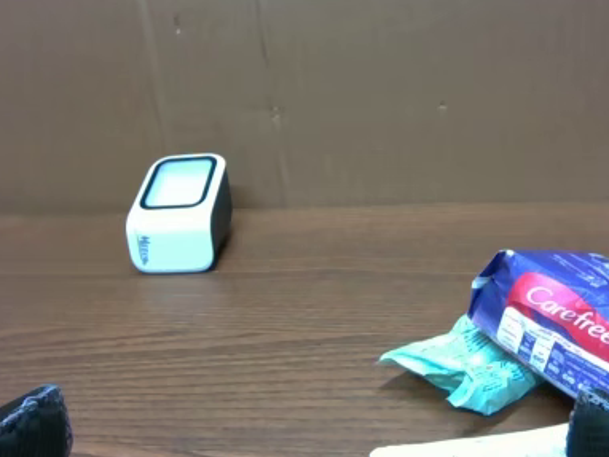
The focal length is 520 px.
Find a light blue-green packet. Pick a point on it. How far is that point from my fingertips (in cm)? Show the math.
Where the fingertips would meet: at (314, 415), depth ≈ 9.5 cm
Light blue-green packet: at (456, 360), depth ≈ 33.3 cm
Forward = object depth − fingertip depth = 33.3 − 9.5 = 23.8 cm
Right of the fingertips ≈ 9.1 cm
Down from the fingertips ≈ 5.2 cm
Straight-line distance = √(forward² + right² + down²) = √(23.8² + 9.1² + 5.2²) = 26.0 cm
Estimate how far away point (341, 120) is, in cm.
61.0
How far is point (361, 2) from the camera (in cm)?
55.3
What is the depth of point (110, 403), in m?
0.37
